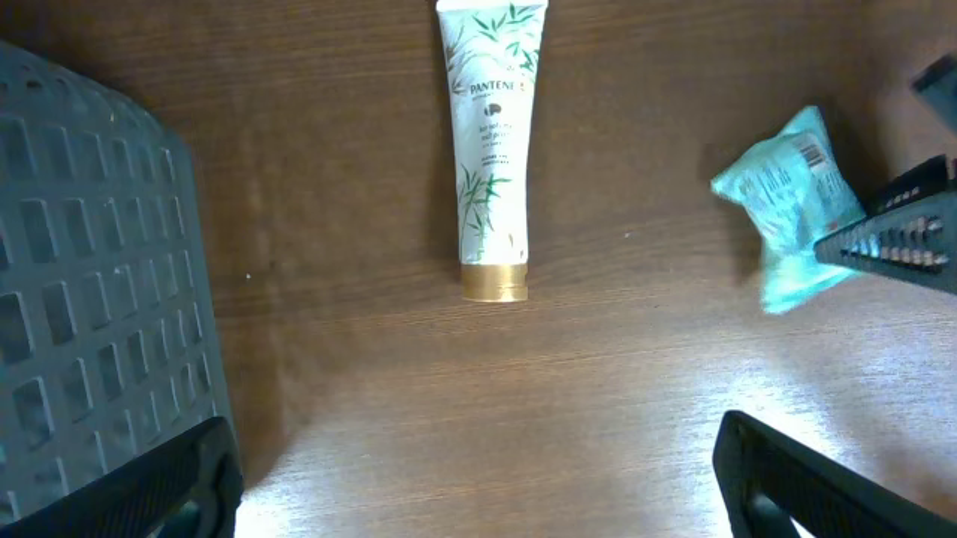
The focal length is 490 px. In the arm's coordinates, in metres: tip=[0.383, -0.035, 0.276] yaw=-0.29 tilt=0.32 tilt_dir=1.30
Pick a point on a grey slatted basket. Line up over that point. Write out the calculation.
Grey slatted basket: at (111, 363)
Spot straight below the gripper: (480, 272)
Offset right in the image ~ -0.186 m
Offset up in the image ~ -0.037 m
Image right, in the arm's axes = (cos(yaw), sin(yaw)) = (cos(-0.29), sin(-0.29)) = (0.958, -0.286)
Image up, in the arm's axes = (-sin(yaw), cos(yaw)) = (0.286, 0.958)
Move = offset right * image right + offset up * image up = -0.186 * (0.958, -0.286) + (-0.037) * (0.286, 0.958) = (-0.189, 0.018) m
New position = tip + move = (0.383, -0.035) + (-0.189, 0.018) = (0.194, -0.017) m
Length of the move = sqrt((-0.189)**2 + 0.018**2) = 0.190 m
Already lined up (within 0.02 m)? 0.190 >= 0.02, so no
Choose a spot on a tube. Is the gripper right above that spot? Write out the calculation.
Tube: at (489, 27)
Spot straight below the gripper: (480, 272)
Offset right in the image ~ 0.003 m
Offset up in the image ~ 0.167 m
Image right, in the arm's axes = (cos(yaw), sin(yaw)) = (cos(-0.29), sin(-0.29)) = (0.958, -0.286)
Image up, in the arm's axes = (-sin(yaw), cos(yaw)) = (0.286, 0.958)
Move = offset right * image right + offset up * image up = 0.003 * (0.958, -0.286) + 0.167 * (0.286, 0.958) = (0.051, 0.159) m
New position = tip + move = (0.383, -0.035) + (0.051, 0.159) = (0.434, 0.124) m
Length of the move = sqrt(0.051**2 + 0.159**2) = 0.167 m
Lined up (within 0.02 m)? 0.167 >= 0.02, so no
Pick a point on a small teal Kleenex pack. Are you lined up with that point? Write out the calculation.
Small teal Kleenex pack: at (785, 184)
Spot straight below the gripper: (480, 272)
Offset right in the image ~ 0.212 m
Offset up in the image ~ 0.063 m
Image right, in the arm's axes = (cos(yaw), sin(yaw)) = (cos(-0.29), sin(-0.29)) = (0.958, -0.286)
Image up, in the arm's axes = (-sin(yaw), cos(yaw)) = (0.286, 0.958)
Move = offset right * image right + offset up * image up = 0.212 * (0.958, -0.286) + 0.063 * (0.286, 0.958) = (0.221, 0.000) m
New position = tip + move = (0.383, -0.035) + (0.221, 0.000) = (0.604, -0.035) m
Length of the move = sqrt(0.221**2 + 0.000**2) = 0.221 m
Lined up (within 0.02 m)? 0.221 >= 0.02, so no
